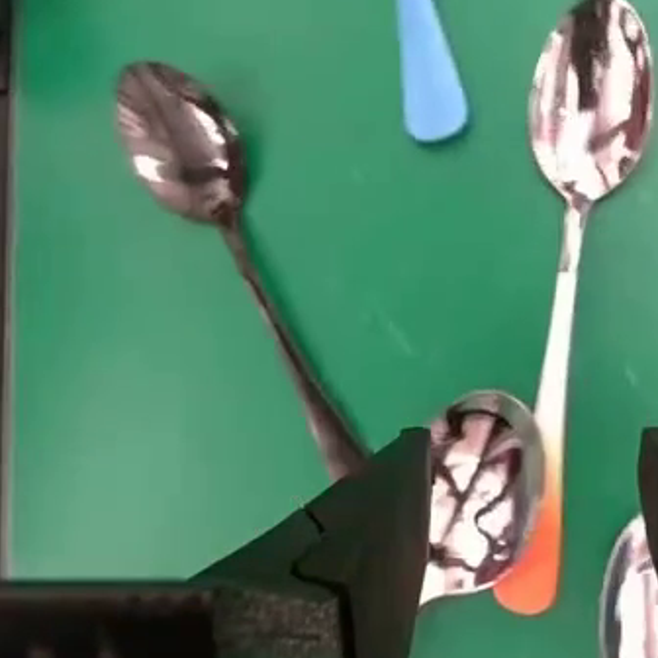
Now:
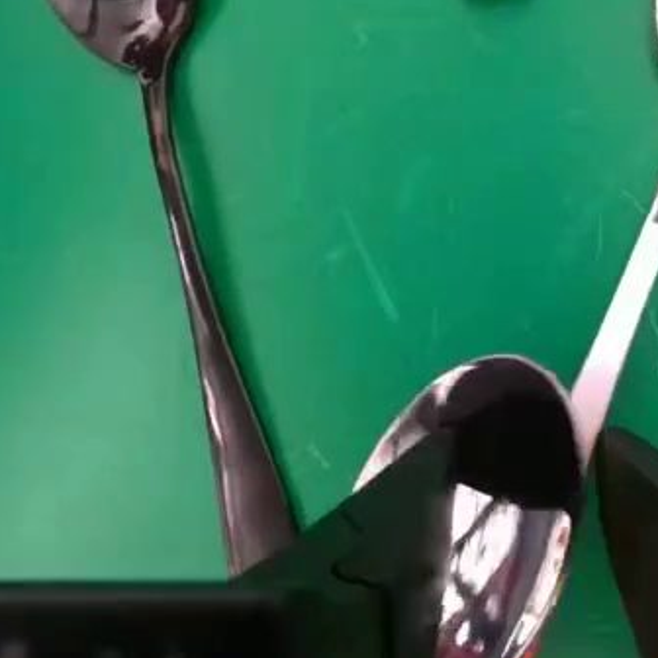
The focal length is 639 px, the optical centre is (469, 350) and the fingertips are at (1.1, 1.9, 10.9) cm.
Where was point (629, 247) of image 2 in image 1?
[552, 291]
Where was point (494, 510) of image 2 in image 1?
[484, 469]
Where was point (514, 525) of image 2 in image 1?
[502, 480]
